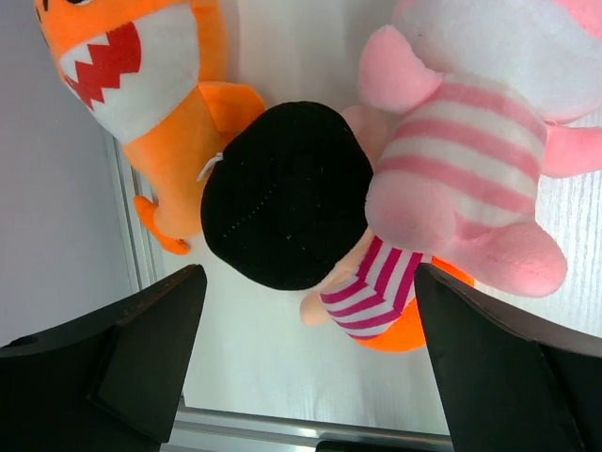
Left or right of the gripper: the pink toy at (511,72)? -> Confirmed: right.
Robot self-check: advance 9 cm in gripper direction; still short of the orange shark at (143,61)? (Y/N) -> Y
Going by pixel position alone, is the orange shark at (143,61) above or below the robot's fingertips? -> In the picture, the orange shark at (143,61) is above the robot's fingertips.
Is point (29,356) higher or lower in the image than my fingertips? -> In the image, point (29,356) appears lower than the fingertips.
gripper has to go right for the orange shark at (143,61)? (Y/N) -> N
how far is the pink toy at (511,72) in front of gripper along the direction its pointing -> 7.5 cm or so.
